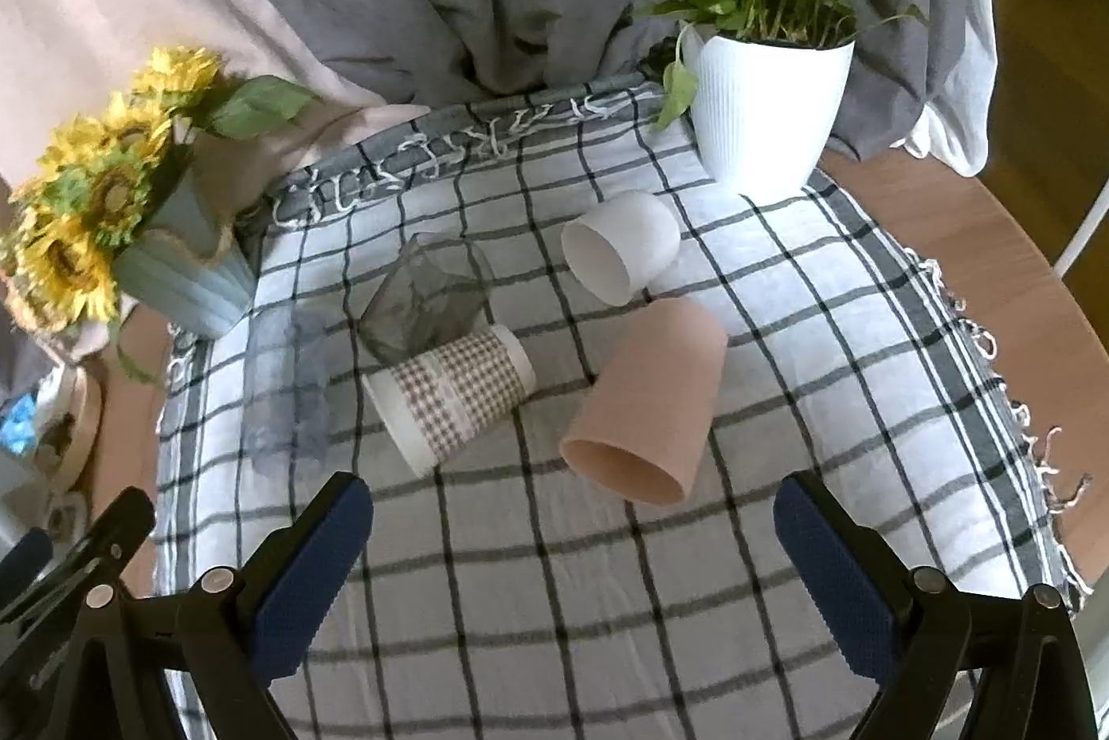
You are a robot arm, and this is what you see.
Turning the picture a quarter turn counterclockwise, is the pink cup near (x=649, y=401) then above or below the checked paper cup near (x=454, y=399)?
above
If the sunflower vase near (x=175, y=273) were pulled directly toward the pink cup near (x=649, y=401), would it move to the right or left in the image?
right
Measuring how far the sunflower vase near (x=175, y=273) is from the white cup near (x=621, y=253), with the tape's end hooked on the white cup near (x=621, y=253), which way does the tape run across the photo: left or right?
left
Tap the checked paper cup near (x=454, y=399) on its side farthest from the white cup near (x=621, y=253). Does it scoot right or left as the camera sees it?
right
